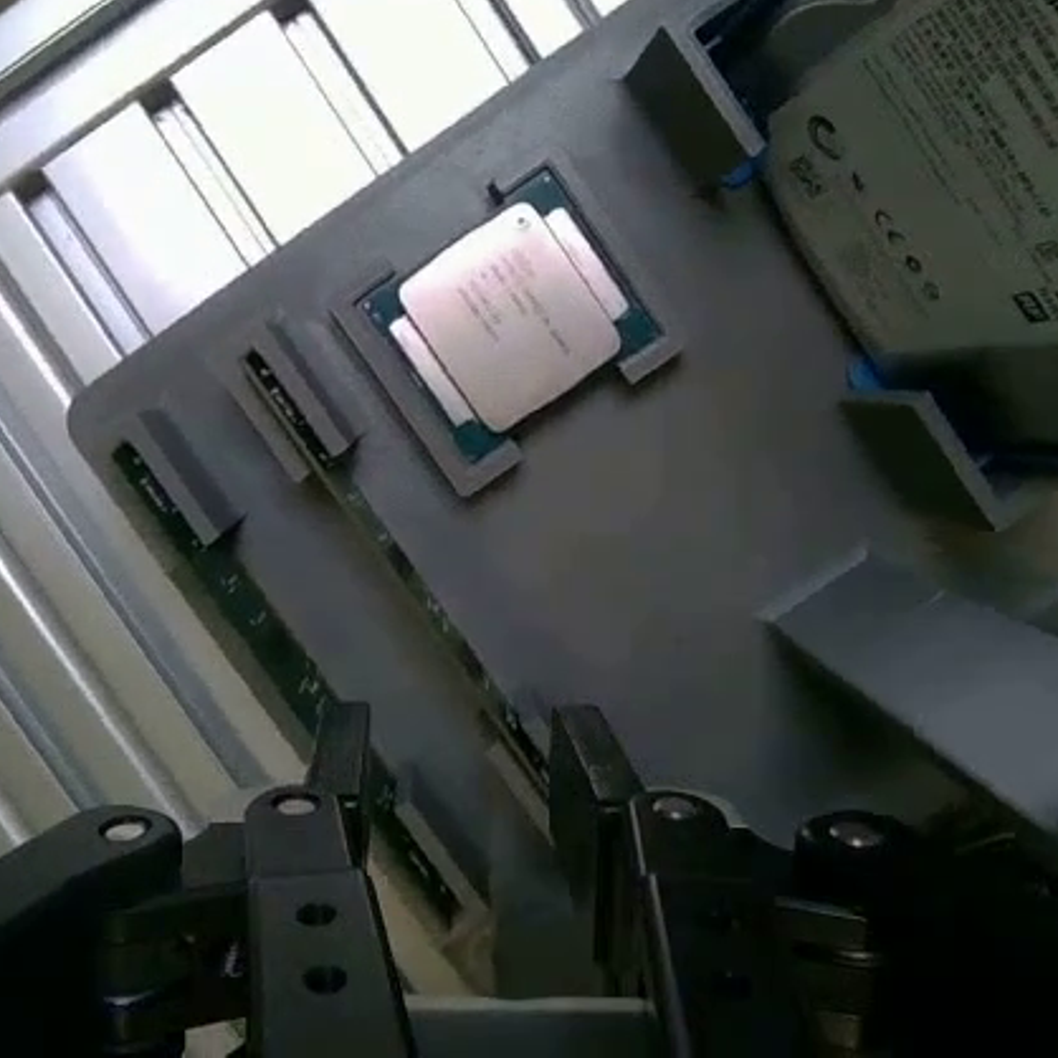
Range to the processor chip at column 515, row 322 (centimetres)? Around 22.8 centimetres.
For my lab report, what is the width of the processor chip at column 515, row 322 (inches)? Around 1.5 inches, I'd say.
